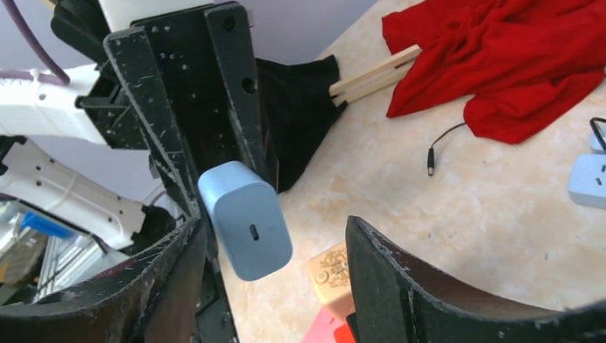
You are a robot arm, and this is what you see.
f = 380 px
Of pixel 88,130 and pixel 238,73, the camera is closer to pixel 238,73.
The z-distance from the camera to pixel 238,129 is 19.6 cm.
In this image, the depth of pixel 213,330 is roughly 55.4 cm.
